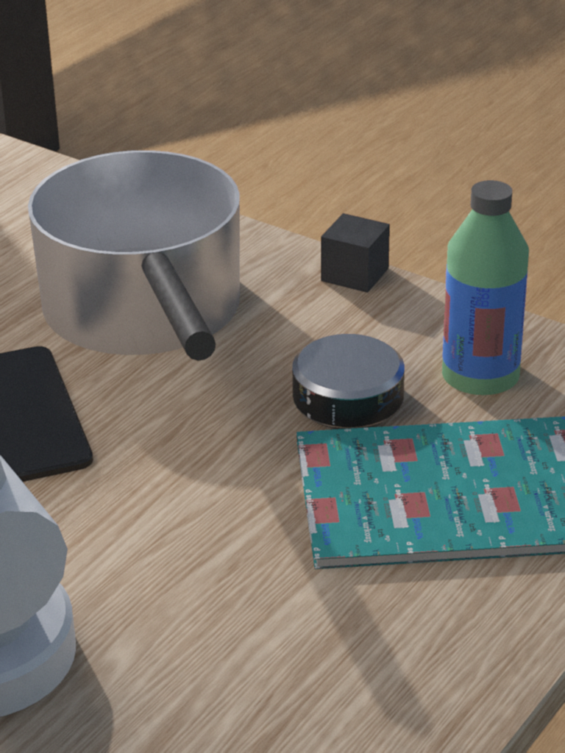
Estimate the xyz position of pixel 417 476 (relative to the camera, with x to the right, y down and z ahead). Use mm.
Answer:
(96, 72, 1254)

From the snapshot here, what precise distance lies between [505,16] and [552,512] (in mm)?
2886

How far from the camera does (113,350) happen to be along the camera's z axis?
1.402 metres

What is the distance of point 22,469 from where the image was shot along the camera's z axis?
126.9 centimetres

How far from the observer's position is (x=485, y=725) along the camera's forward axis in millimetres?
1068

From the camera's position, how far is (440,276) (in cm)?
303.9

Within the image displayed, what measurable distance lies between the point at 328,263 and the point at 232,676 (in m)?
0.471

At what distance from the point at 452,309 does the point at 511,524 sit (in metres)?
0.193

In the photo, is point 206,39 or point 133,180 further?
point 206,39

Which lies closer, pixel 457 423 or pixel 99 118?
pixel 457 423

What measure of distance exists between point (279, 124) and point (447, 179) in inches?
15.54

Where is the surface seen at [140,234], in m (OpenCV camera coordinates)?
(-0.123, -0.123, 1.525)

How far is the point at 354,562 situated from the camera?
3.901 ft

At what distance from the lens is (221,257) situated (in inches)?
54.88

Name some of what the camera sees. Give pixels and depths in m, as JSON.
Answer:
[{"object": "bottle", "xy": [485, 295], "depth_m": 1.299}, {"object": "block", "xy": [354, 252], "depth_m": 1.457}]

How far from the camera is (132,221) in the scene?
4.980 feet

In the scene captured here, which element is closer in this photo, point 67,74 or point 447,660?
point 447,660

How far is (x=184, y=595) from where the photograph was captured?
3.834ft
